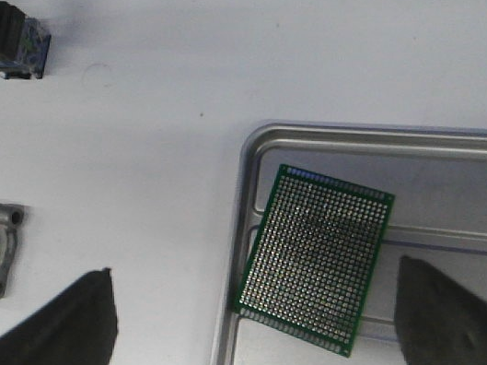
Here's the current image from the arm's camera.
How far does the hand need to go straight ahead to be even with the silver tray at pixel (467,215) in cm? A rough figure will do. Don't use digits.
nine centimetres
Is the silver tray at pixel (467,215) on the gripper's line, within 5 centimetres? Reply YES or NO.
NO
